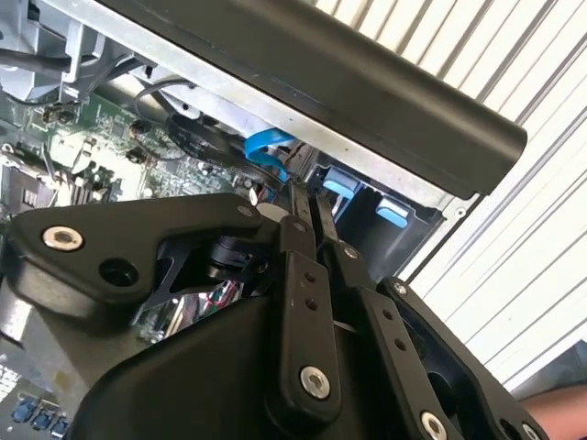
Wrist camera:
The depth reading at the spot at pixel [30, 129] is 35.2 centimeters.
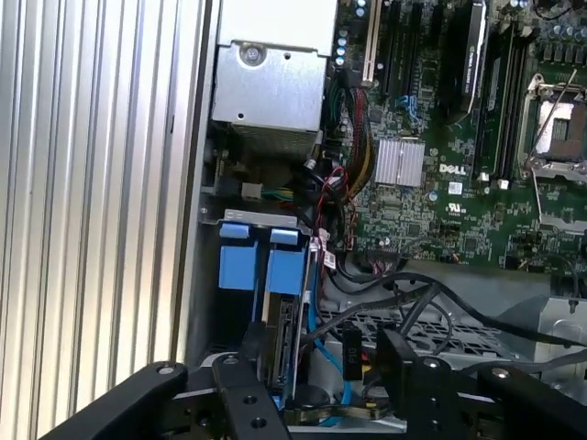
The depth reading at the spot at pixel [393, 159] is 34.7 centimeters.
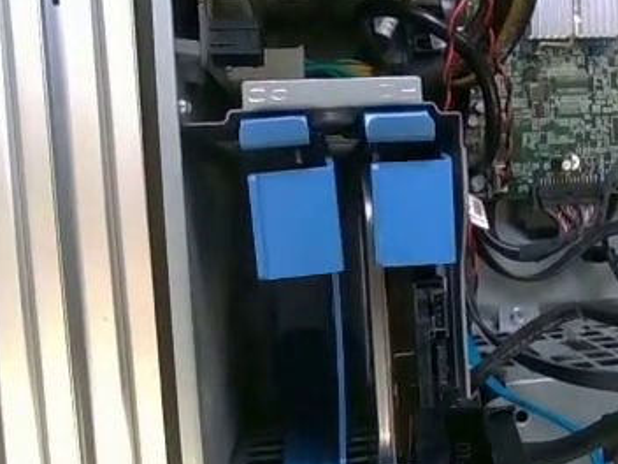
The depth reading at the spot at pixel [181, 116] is 16.2 centimeters.
